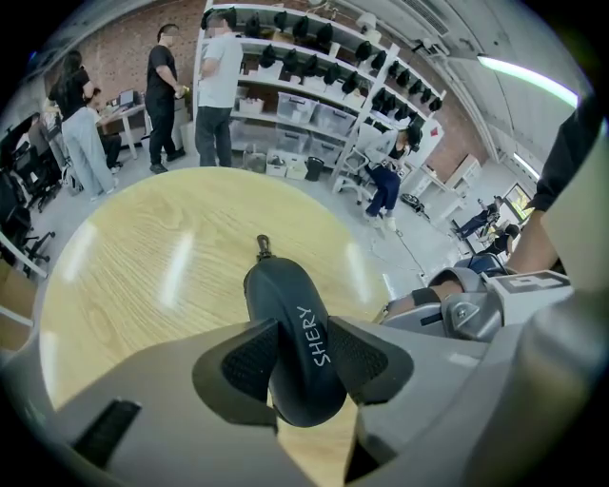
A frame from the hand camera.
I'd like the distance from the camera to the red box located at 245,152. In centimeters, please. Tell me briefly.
I don't see the red box anywhere in the frame.

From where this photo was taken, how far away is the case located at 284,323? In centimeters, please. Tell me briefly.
From the viewpoint of this photo, the case located at 284,323 is 10.2 cm away.

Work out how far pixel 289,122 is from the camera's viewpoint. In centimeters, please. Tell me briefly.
The camera is separated from pixel 289,122 by 137.5 cm.

